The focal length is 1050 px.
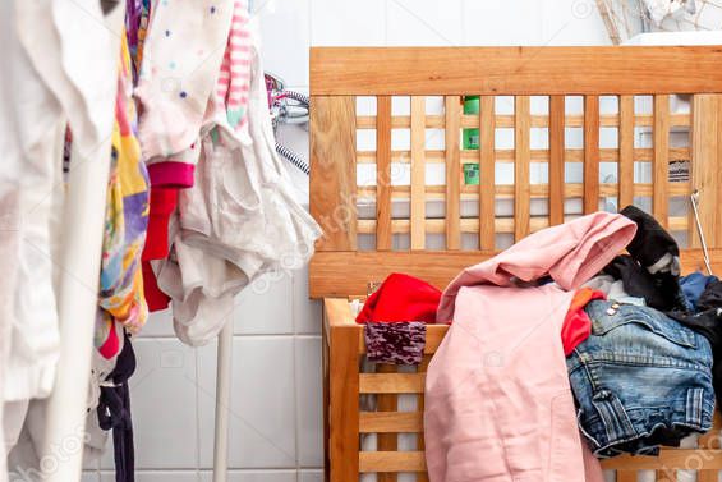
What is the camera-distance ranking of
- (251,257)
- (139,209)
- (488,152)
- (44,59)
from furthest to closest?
1. (488,152)
2. (251,257)
3. (139,209)
4. (44,59)

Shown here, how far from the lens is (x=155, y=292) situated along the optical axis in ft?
4.91

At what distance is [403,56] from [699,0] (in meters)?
0.75

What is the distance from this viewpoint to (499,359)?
1.54 meters

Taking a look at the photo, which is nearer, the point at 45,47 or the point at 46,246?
the point at 45,47

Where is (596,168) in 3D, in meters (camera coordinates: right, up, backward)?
(0.47, 0.14, -2.16)

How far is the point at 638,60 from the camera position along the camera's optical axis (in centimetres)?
215

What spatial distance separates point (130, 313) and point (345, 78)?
106 centimetres

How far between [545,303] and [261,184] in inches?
19.0

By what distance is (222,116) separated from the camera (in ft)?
4.08

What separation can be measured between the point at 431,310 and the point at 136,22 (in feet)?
2.63

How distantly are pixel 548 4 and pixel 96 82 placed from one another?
74.4 inches

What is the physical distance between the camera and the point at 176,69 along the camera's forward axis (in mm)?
1153

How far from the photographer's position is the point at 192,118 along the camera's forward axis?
116 centimetres

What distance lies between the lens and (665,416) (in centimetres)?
153

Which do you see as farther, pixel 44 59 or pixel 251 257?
pixel 251 257

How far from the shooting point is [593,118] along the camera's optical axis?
2.15 m

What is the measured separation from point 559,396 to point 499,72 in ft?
2.68

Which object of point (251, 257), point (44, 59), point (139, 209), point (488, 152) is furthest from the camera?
point (488, 152)

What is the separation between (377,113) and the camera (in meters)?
2.11

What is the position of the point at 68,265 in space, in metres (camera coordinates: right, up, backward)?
(-0.19, -0.02, -0.68)

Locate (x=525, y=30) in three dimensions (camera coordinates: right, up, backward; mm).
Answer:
(354, 456, -2343)

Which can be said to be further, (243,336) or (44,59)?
(243,336)
